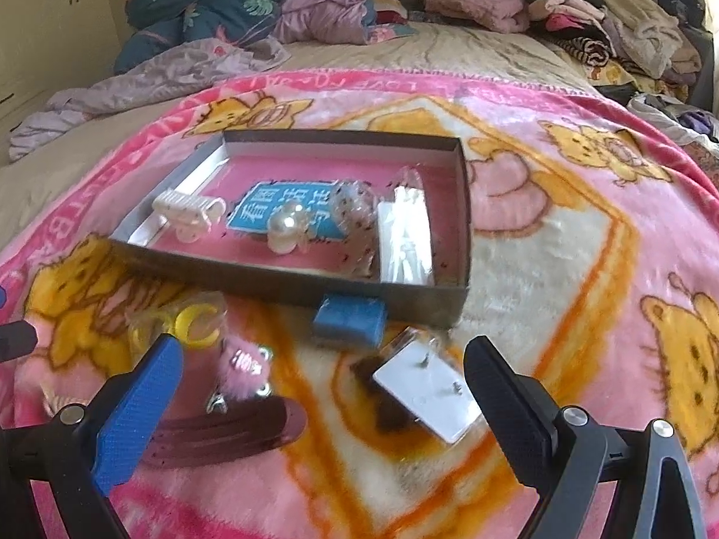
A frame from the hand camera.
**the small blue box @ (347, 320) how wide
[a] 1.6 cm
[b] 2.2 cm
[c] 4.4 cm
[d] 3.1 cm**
[c]

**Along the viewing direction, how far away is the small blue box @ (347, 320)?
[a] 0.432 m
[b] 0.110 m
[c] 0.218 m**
[c]

